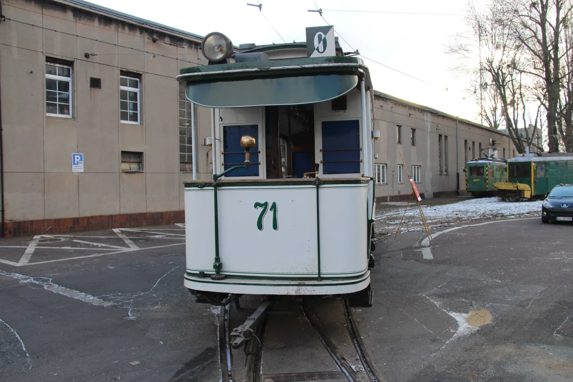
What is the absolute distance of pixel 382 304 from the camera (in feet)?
20.6

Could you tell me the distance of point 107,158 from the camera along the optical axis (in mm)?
15547

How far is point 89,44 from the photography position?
15.2 metres

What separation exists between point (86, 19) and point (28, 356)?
13.6 metres

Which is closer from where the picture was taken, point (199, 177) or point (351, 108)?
point (351, 108)

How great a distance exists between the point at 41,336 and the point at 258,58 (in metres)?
4.15

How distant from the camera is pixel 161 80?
17.3m

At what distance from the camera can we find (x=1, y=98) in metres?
13.0

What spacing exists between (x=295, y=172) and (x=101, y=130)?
34.0 ft

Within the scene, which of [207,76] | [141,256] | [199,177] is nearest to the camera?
[207,76]

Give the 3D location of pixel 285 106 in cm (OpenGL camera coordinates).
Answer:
(-1, 120, -634)

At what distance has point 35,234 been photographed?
13.6 meters

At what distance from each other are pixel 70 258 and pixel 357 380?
27.1 ft

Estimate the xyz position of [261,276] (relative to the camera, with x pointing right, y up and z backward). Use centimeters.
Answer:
(-25, -88, -460)

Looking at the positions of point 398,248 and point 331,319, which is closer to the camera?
point 331,319

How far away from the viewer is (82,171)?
1485cm

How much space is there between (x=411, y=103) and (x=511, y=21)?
29.1 feet

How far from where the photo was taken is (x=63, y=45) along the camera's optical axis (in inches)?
571

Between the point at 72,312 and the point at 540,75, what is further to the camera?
the point at 540,75

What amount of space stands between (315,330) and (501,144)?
182ft

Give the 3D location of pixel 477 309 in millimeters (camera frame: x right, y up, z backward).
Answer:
(2550, -1578, -5961)

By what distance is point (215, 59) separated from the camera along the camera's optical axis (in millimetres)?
5293

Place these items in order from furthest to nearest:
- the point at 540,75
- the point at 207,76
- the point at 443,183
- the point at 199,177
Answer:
the point at 443,183 > the point at 540,75 > the point at 199,177 > the point at 207,76
